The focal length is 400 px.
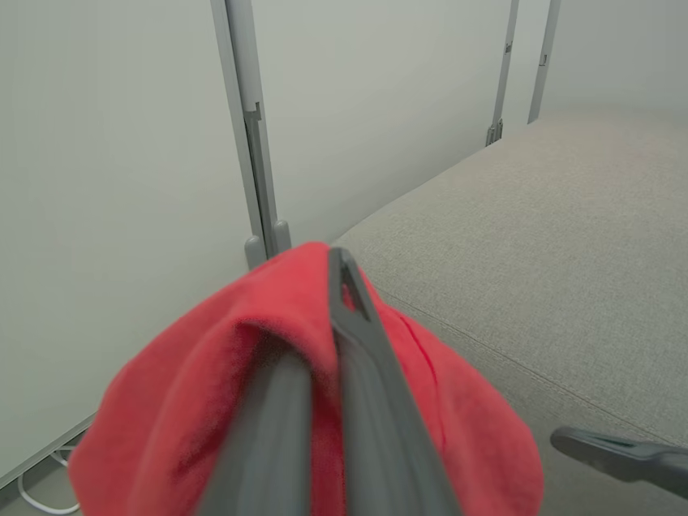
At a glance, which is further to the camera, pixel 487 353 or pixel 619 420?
pixel 487 353

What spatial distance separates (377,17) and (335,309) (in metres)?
0.933

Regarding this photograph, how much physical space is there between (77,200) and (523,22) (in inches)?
55.38

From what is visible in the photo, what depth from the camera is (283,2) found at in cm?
66.4

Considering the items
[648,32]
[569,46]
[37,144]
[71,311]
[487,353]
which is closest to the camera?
[487,353]

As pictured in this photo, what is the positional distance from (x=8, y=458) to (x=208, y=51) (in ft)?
2.331

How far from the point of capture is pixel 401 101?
102.1cm

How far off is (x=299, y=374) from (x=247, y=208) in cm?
74.4

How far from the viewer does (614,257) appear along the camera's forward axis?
0.493m

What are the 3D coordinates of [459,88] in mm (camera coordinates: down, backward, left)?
(-529, -1204, -361)

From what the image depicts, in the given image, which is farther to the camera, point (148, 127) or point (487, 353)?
point (148, 127)

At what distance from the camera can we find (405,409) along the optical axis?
0.210ft

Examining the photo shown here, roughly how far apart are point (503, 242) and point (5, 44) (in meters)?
0.657

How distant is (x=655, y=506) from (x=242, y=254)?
27.98 inches

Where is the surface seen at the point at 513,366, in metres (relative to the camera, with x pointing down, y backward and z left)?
(0.111, -0.415, -0.174)

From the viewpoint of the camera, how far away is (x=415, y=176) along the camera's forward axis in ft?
4.025

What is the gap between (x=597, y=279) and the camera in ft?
1.526

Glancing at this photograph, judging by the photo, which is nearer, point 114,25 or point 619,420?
point 619,420

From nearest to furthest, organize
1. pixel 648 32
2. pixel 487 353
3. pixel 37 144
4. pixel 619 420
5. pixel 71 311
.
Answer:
pixel 619 420 → pixel 487 353 → pixel 37 144 → pixel 71 311 → pixel 648 32

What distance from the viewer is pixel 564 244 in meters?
0.521

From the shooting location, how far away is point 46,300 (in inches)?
21.93

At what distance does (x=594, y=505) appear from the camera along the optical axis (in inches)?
14.94

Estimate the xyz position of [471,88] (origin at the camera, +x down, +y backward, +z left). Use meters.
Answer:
(-0.551, -1.259, -0.417)
